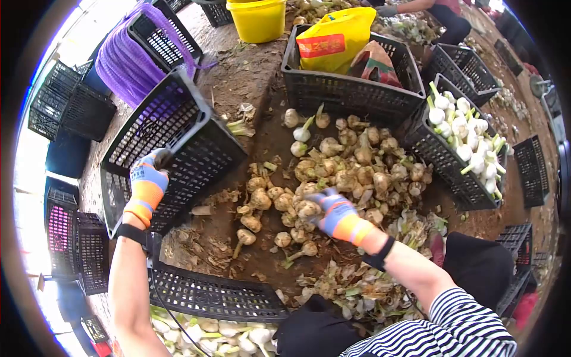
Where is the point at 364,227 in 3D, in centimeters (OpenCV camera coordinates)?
(14.5, 8.3, 34.7)

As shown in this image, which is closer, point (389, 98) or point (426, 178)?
point (389, 98)

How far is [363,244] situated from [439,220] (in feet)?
1.569

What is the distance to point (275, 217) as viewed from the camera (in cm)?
59.3

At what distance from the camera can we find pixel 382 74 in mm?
436

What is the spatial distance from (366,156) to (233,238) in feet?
1.647

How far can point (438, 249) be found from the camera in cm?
48.1

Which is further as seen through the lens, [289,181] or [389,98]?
[289,181]

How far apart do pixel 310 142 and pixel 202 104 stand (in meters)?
0.394

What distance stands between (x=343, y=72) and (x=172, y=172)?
56.0 centimetres

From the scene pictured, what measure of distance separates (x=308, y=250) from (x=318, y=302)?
0.554ft

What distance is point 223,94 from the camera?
58.1 cm

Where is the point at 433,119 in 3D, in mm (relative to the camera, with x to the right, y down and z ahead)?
(404, -192, 387)

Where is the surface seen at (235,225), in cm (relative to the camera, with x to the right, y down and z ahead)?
(-19.2, 13.0, 58.2)

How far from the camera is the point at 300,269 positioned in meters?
0.588

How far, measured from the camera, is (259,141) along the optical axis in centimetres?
62.7

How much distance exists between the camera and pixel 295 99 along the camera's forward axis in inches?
22.66

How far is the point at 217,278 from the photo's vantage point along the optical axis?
500 mm

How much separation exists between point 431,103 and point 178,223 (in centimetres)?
86.9

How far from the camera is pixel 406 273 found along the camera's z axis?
0.891 ft
